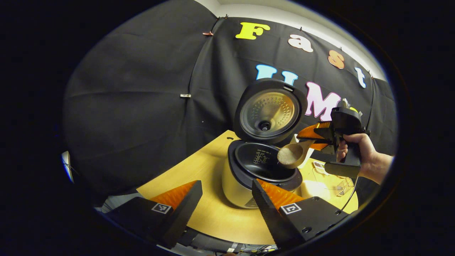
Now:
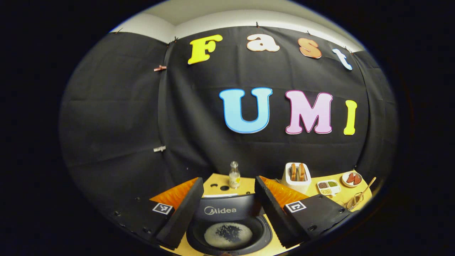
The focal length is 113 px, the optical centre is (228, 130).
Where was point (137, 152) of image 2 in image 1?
[164, 94]
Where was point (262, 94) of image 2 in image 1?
[289, 76]
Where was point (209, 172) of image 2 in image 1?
[224, 128]
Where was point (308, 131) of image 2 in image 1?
[315, 116]
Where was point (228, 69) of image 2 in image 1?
[269, 51]
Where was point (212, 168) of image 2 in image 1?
[228, 124]
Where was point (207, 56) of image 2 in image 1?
[254, 37]
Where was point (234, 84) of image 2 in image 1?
[270, 62]
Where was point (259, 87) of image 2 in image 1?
[288, 71]
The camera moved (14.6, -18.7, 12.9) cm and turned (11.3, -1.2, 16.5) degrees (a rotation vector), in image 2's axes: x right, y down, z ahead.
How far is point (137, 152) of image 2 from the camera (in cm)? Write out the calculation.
Match in image 1: (164, 94)
Lens distortion: too large to triangulate
Depth by eye ≈ 57.6 cm
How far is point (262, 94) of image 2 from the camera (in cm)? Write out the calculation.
Match in image 1: (289, 76)
Lens distortion: too large to triangulate
Depth by eye ≈ 63.7 cm
